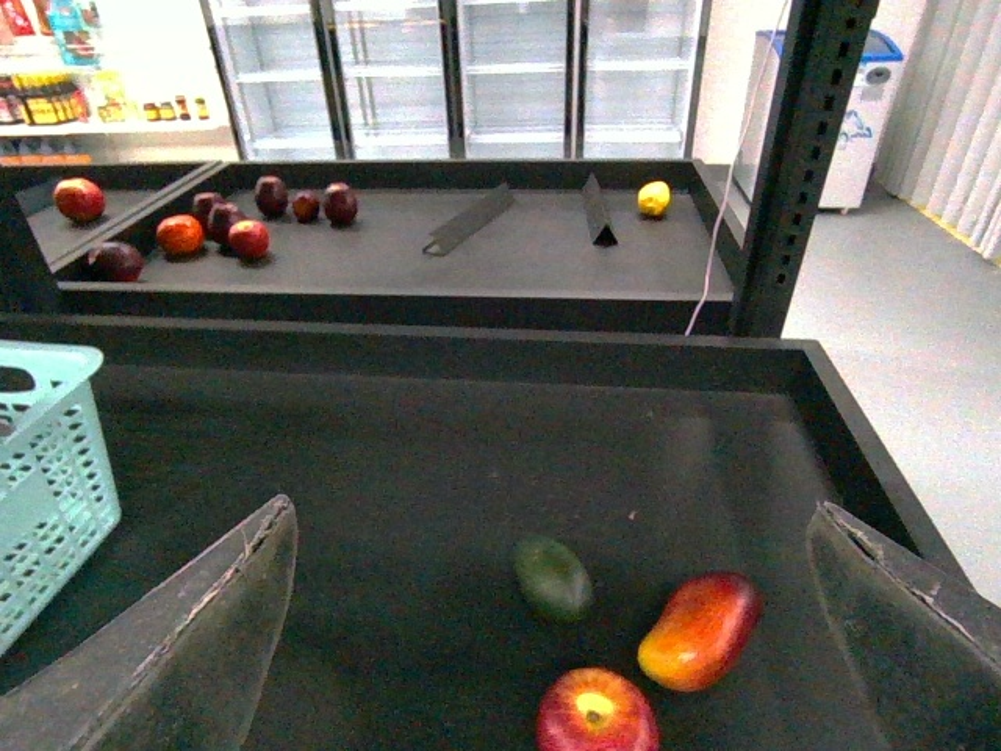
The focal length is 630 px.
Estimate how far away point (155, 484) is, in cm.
67.6
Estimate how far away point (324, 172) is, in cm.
155.3
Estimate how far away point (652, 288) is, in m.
1.06
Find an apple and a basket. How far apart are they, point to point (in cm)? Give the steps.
Apple: at (591, 711), depth ≈ 40.9 cm
Basket: at (60, 509), depth ≈ 53.1 cm
Offset in the image plane ≈ 45.3 cm
Depth offset = 53.1 - 40.9 = 12.2 cm
Straight-line distance = √(offset in the image plane² + depth offset²) = √(45.3² + 12.2²) = 46.9 cm
